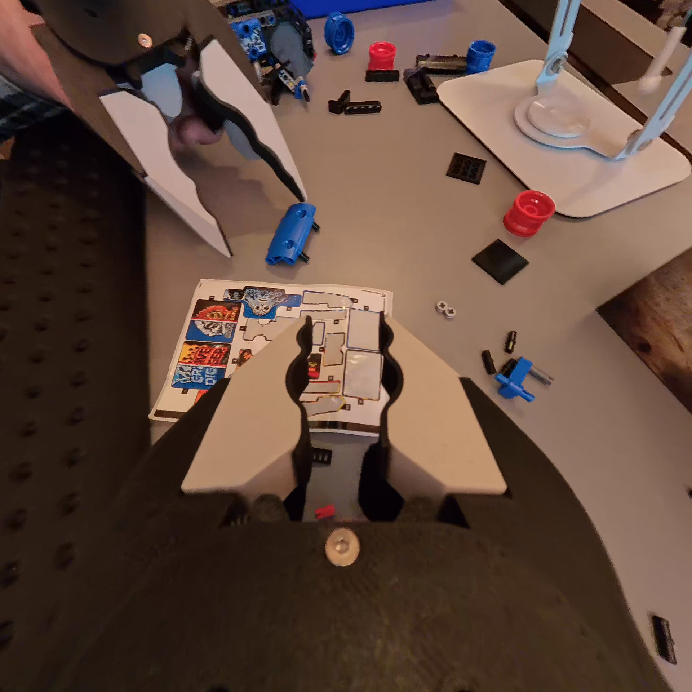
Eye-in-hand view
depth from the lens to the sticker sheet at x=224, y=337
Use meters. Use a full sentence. The depth of the sticker sheet at x=224, y=337 is 0.200 m.
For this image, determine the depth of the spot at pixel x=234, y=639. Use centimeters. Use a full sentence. The distance between the lens and the spot at pixel x=234, y=639 is 4.0 cm.
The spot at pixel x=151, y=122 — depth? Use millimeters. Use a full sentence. The camera sees the spot at pixel x=151, y=122 at a depth of 172 mm.
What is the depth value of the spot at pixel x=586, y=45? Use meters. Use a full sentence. In this image, the depth of the spot at pixel x=586, y=45 is roughly 0.375 m.
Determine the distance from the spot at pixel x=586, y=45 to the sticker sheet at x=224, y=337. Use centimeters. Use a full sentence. Taking depth into account, the spot at pixel x=586, y=45 and the sticker sheet at x=224, y=337 are 57.6 cm apart.
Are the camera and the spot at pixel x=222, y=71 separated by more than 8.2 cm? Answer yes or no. yes
